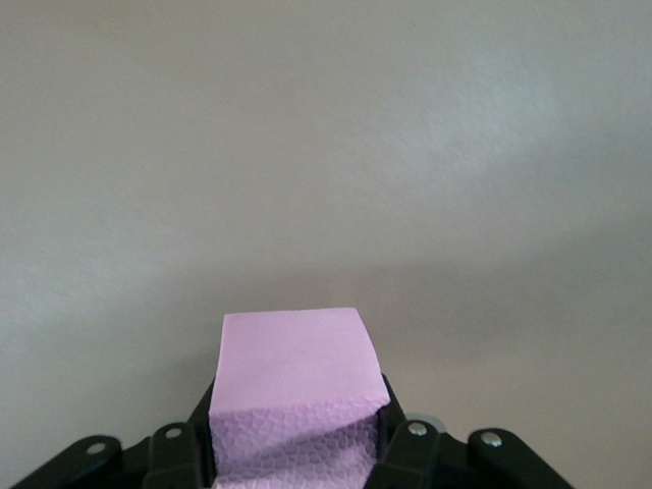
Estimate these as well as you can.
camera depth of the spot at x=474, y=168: 27.0 cm
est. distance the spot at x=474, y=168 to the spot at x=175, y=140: 20.6 cm
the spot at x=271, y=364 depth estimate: 13.7 cm
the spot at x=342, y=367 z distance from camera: 13.5 cm
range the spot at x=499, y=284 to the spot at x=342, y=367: 18.3 cm
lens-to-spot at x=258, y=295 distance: 27.9 cm
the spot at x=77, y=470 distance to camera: 9.5 cm
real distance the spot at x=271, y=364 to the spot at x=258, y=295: 14.6 cm
